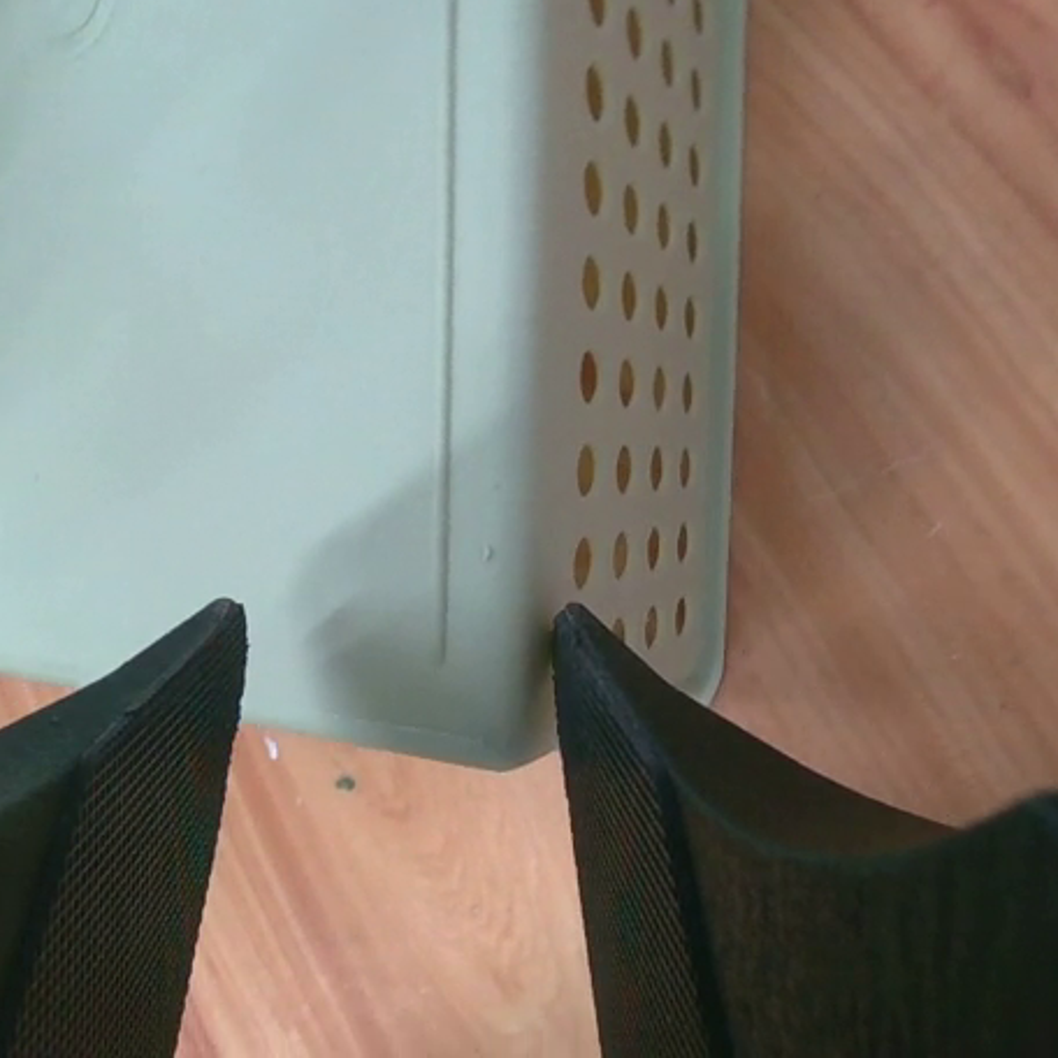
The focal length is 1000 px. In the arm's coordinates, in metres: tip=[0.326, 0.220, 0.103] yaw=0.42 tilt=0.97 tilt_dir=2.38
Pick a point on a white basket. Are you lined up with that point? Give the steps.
White basket: pixel (270, 212)
Where the gripper would land if lowered vertically: (400, 625)
Error right in the picture ≈ -0.024 m
Error up in the picture ≈ 0.064 m
Picture right, in the arm's axes = (cos(yaw), sin(yaw)) = (cos(0.42), sin(0.42)) = (0.913, 0.408)
Picture up, in the arm's axes = (-sin(yaw), cos(yaw)) = (-0.408, 0.913)
Move = error right × picture right + error up × picture up = -0.024 × (0.913, 0.408) + 0.064 × (-0.408, 0.913) = (-0.048, 0.049) m
Target = tip + move = (0.326, 0.220) + (-0.048, 0.049) = (0.278, 0.269) m
Length of the move = √((-0.048)² + 0.049²) = 0.069 m
Lined up (within 0.02 m)? 0.069 ≥ 0.02, so no
